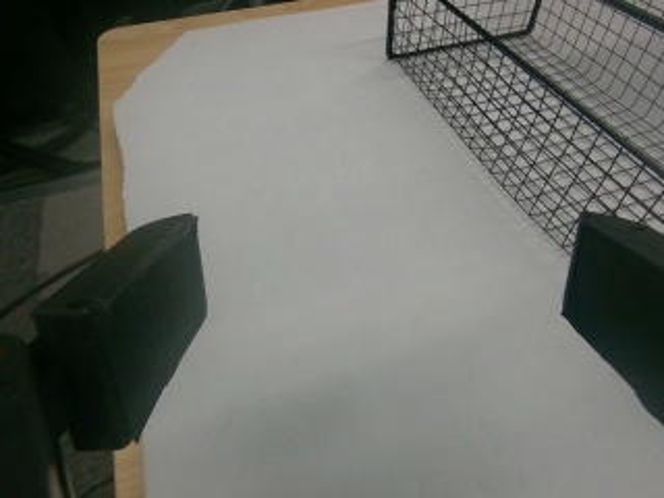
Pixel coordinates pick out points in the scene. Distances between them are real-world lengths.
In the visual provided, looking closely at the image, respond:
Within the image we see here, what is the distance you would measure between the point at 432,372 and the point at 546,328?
0.063m

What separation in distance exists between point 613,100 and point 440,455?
0.309 meters

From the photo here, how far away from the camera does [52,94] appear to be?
4.508ft

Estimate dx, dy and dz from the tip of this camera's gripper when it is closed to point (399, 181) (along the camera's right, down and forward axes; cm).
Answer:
(3.2, -3.8, 17.8)

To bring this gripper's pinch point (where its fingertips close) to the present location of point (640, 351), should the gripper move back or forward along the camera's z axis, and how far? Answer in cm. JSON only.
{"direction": "back", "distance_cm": 3.0}

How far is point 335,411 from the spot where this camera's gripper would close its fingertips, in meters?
0.113

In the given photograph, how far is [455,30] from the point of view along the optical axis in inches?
16.70

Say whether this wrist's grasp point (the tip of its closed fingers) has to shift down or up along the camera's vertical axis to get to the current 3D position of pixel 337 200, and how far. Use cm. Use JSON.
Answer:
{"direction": "up", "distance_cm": 2.5}

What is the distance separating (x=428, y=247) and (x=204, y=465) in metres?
0.152

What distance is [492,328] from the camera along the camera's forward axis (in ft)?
0.704

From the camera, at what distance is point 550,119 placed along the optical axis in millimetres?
325

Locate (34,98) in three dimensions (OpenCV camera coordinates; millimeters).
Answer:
(-871, -441, 1363)

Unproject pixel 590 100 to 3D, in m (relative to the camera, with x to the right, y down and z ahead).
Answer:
(0.202, -0.116, 0.339)

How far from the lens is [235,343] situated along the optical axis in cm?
21.5

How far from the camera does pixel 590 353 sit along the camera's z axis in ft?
0.670

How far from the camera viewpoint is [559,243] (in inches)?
9.56

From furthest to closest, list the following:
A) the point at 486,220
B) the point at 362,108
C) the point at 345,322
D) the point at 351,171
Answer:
the point at 362,108, the point at 351,171, the point at 486,220, the point at 345,322

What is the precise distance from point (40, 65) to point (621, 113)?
1492mm

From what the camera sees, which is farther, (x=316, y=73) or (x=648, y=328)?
(x=316, y=73)

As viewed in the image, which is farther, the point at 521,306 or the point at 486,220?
the point at 486,220

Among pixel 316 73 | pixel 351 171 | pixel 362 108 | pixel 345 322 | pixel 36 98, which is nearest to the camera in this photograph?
pixel 345 322

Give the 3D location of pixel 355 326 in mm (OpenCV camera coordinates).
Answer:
(12, 38, 219)

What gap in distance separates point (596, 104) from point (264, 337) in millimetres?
307

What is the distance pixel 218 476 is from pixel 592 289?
0.154m

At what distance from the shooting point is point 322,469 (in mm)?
177

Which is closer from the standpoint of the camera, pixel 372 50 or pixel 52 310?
pixel 52 310

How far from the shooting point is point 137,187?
11.37 inches
